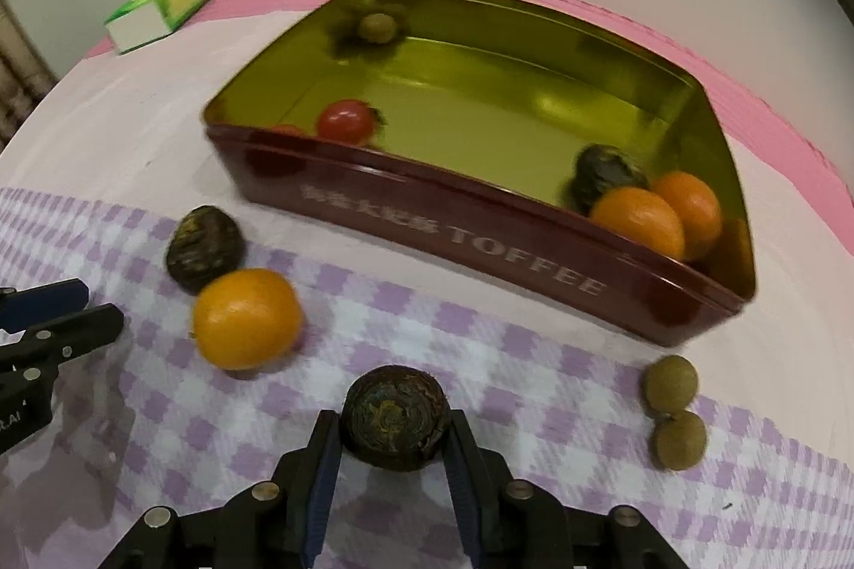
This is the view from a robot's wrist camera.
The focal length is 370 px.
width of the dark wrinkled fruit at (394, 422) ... 3.2 centimetres.
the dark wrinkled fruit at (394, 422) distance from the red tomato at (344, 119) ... 13.1 centimetres.
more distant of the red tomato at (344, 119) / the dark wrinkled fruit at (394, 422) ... The red tomato.
